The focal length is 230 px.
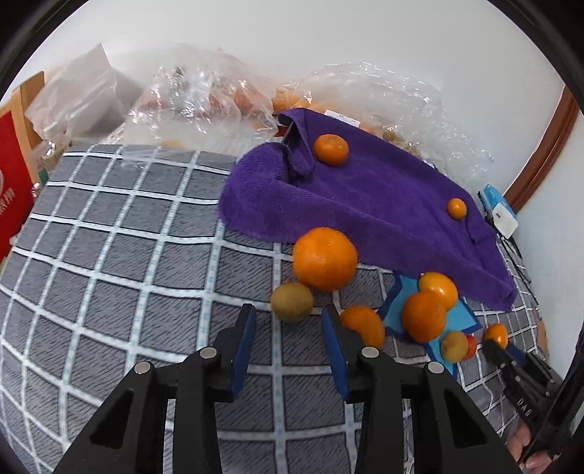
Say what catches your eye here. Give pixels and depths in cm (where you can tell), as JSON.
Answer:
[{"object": "grey checked cloth", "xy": [110, 255], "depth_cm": 11.9}, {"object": "large orange", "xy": [325, 259], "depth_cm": 12.9}, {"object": "yellow-green fruit", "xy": [292, 302], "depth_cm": 12.1}, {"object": "purple towel", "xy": [365, 204], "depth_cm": 21.4}, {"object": "red paper bag", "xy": [11, 190]}, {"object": "smaller orange", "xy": [365, 325], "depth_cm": 11.6}]

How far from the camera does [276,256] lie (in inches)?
6.17

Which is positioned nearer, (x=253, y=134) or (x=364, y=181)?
(x=253, y=134)

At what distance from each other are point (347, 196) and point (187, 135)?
180 millimetres

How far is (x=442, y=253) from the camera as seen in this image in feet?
0.519

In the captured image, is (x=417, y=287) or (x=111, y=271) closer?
(x=111, y=271)

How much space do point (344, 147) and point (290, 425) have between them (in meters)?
0.257

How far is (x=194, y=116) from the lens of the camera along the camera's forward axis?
0.661 ft

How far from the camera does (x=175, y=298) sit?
0.391 ft

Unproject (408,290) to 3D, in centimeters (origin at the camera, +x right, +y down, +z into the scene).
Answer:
(10.3, 3.2, 17.2)

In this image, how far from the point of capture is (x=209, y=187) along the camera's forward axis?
17.6 cm

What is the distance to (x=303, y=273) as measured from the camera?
13.4cm

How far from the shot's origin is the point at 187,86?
196mm

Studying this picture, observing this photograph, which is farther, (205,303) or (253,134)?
(253,134)

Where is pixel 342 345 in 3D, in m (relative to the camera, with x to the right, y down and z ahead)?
(0.022, 0.037, 0.083)

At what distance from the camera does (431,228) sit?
232 millimetres

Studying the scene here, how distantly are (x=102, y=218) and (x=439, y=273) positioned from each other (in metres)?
0.283

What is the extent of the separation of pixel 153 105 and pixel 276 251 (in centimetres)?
21.7
